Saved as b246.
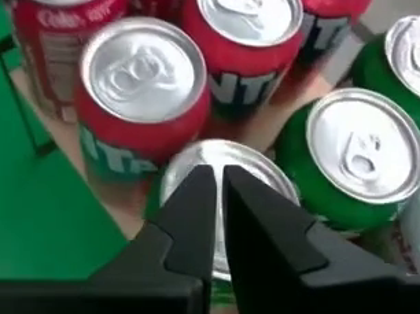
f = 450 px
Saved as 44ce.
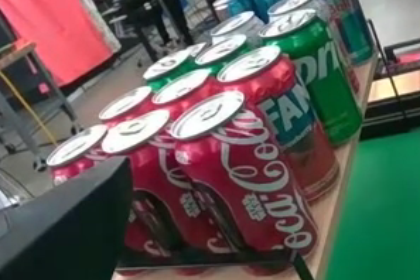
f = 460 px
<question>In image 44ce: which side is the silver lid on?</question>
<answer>left</answer>
